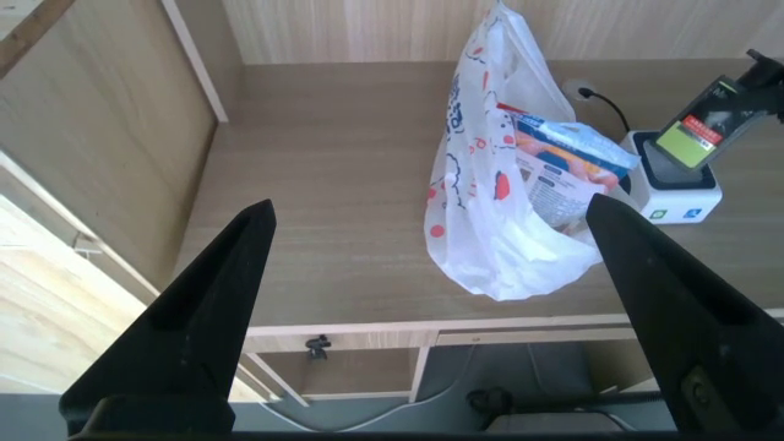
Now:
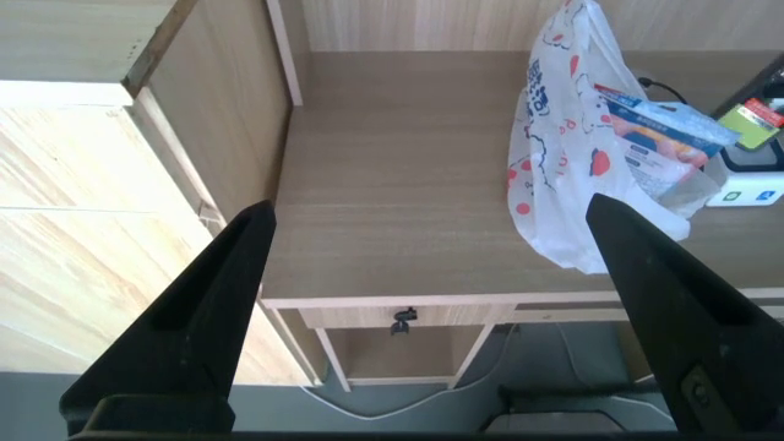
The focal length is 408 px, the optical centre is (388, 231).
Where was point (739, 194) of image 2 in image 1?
[665, 212]
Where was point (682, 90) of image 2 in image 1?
[622, 102]
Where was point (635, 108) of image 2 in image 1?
[540, 128]
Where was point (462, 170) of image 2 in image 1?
[385, 189]
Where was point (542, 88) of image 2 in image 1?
[457, 105]
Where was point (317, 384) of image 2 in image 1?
[275, 399]
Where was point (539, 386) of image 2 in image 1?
[502, 399]
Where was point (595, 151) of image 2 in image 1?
[499, 173]
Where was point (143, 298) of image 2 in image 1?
[54, 324]
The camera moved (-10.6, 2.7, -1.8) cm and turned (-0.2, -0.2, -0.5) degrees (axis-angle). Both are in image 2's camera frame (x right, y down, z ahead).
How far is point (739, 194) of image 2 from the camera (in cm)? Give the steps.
Match in image 1: (665, 212)
Lens distortion: small
Without the rotation = (665, 212) rotated by (0.2, 0.2, 0.5) degrees = (667, 213)
Parallax in x = 667 - 739 = -72 px
Pixels from centre = 667 - 388 = 279 px
Depth = (focal length · move right - pixels from centre · move ahead) / parallax = (408 · (-10.6) - 279 · (-1.8)) / (-72) = (-4324.8 - (-502.2)) / (-72) = -3822.6 / (-72) = 53.1 cm
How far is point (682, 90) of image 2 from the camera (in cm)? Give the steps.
Match in image 1: (622, 102)
Lens distortion: small
Without the rotation = (622, 102) rotated by (0.2, 0.2, 0.5) degrees = (625, 102)
Parallax in x = 625 - 682 = -57 px
Pixels from centre = 625 - 388 = 237 px
Depth = (focal length · move right - pixels from centre · move ahead) / parallax = (408 · (-10.6) - 237 · (-1.8)) / (-57) = (-4324.8 - (-426.6)) / (-57) = -3898.2 / (-57) = 68.4 cm
